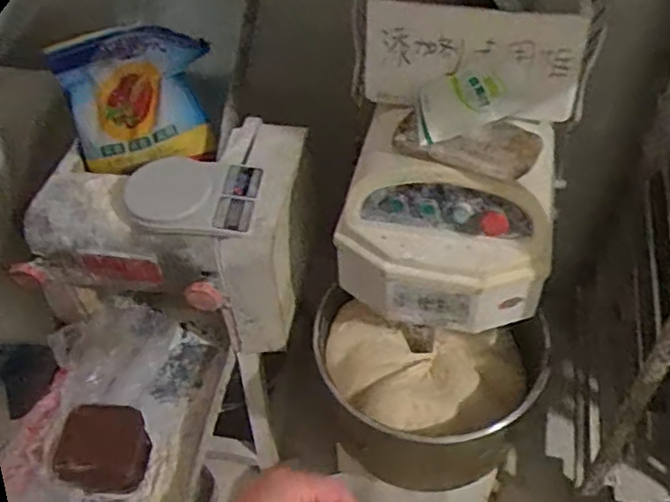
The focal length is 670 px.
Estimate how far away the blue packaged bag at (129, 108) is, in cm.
120.9
